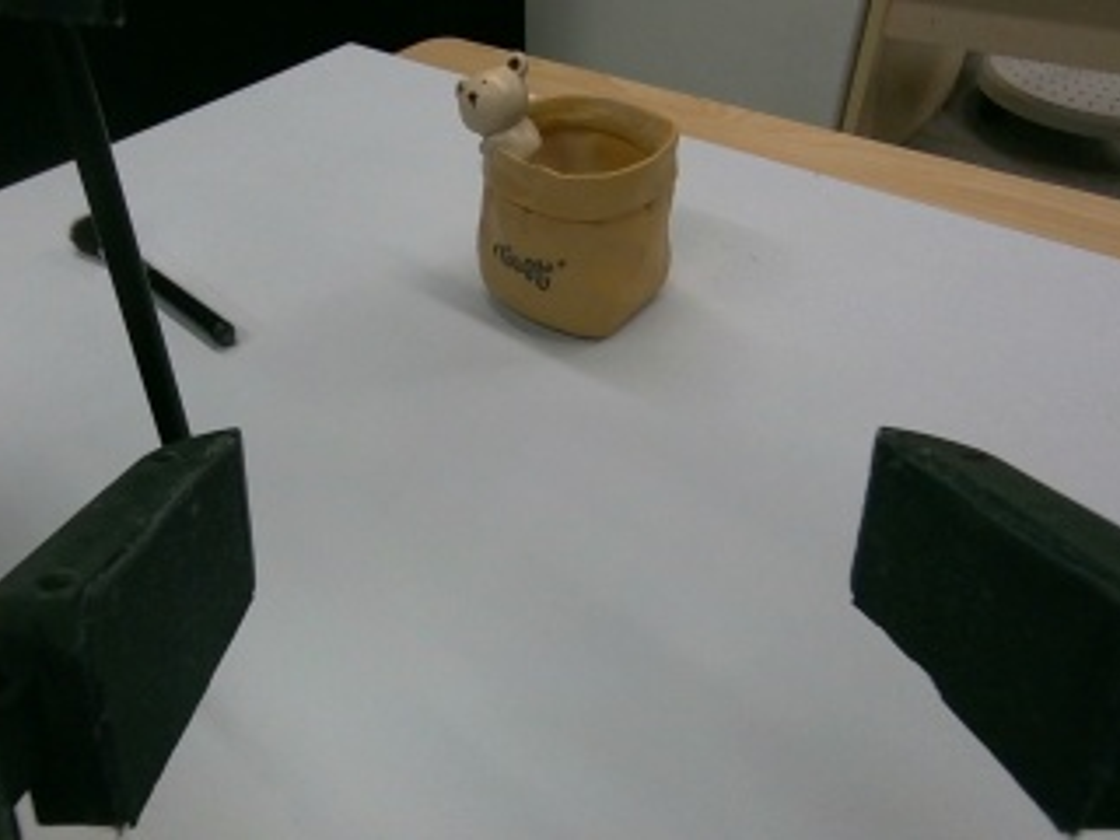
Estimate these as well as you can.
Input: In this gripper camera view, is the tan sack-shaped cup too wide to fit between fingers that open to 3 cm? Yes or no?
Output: Yes
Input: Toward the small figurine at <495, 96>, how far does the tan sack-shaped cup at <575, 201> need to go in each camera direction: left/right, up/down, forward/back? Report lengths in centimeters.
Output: left: 3.0, then up: 3.9, then forward: 0.0
